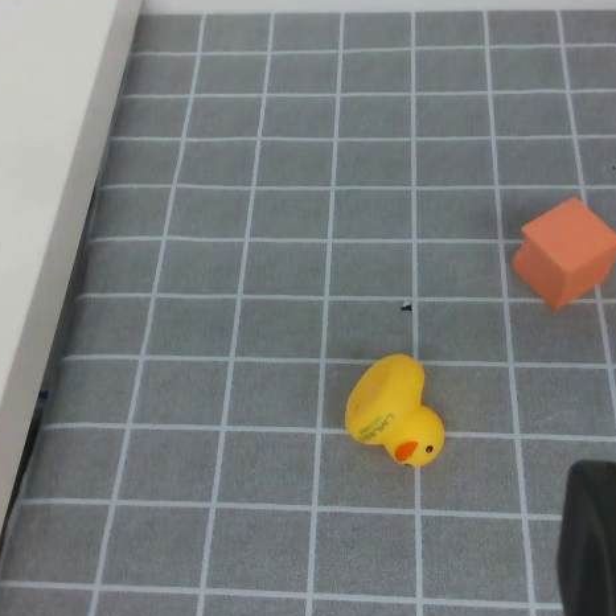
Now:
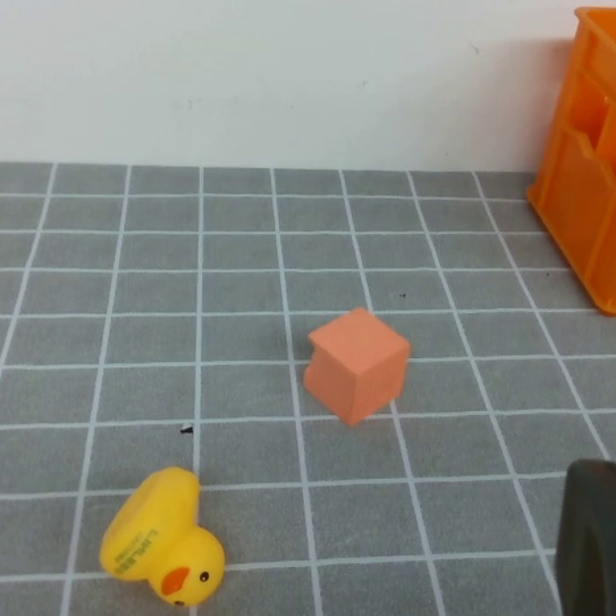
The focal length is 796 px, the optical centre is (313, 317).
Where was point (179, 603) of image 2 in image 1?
[408, 465]
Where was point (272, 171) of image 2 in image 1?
[486, 14]
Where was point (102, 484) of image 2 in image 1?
[338, 353]
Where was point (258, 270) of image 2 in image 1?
[469, 137]
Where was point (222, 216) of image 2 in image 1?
[434, 73]
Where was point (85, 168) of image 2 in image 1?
[300, 18]
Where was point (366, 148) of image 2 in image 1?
out of view
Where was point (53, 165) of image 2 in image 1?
[271, 17]
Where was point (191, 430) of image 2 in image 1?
[409, 307]
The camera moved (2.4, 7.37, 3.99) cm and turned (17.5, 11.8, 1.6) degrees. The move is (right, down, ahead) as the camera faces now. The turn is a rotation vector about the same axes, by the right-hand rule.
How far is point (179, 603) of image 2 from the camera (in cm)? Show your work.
In image 1: (408, 465)
Lens distortion: small
Without the rotation = (408, 465) rotated by (-17.5, -11.8, -1.6) degrees = (252, 740)
Shift in y = 740 − 603 = 137 px
Pixels from centre = 740 − 317 = 423 px
Depth = (focal length × move down − pixels from centre × move ahead) / shift = (796 × 7.37 − 423 × 3.99) / 137 = (5866.52 − 1687.77) / 137 = 4178.75 / 137 = 30.5 cm
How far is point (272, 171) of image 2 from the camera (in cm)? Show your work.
In image 1: (486, 14)
Lens distortion: small
Without the rotation = (486, 14) rotated by (-17.5, -11.8, -1.6) degrees = (308, 273)
Shift in y = 273 − 171 = 102 px
Pixels from centre = 273 − 317 = -44 px
Depth = (focal length × move down − pixels from centre × move ahead) / shift = (796 × 7.37 − (-44) × 3.99) / 102 = (5866.52 − (-175.56)) / 102 = 6042.08 / 102 = 59.2 cm
